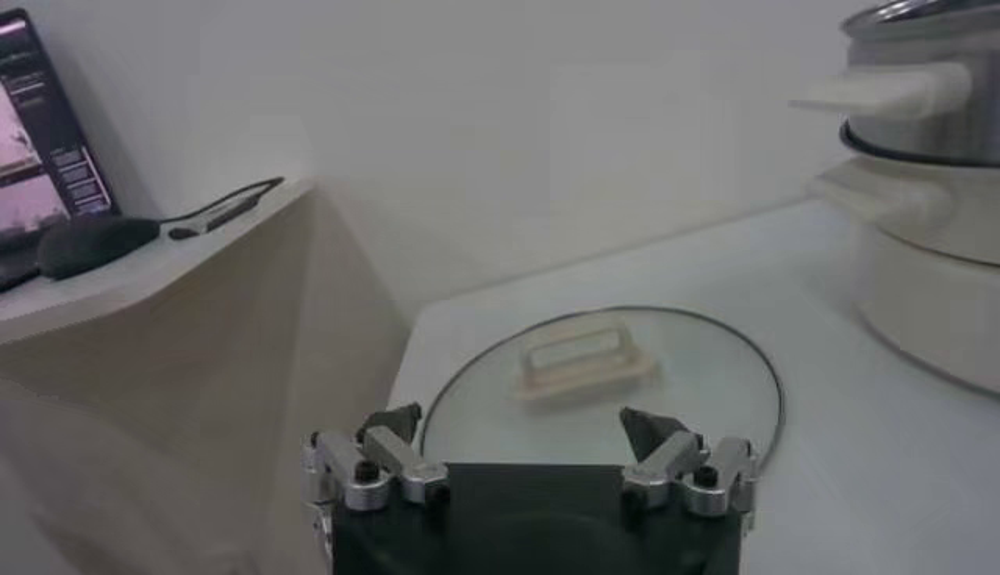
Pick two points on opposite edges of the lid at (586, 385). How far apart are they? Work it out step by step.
Actual size ~ 28.2 cm
Endpoints: (447, 385), (780, 385)
Size in pixels = 780 - 447 = 333 px
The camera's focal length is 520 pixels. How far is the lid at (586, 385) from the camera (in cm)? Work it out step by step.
Distance = focal length * actual size / size in pixels = 520 * 28.2 / 333 = 44.0 cm
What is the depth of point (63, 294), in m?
0.356
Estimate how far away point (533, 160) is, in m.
0.622
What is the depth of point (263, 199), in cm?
51.4
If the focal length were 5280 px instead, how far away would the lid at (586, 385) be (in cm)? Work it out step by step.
Distance = focal length * actual size / size in pixels = 5280 * 28.2 / 333 = 447.1 cm
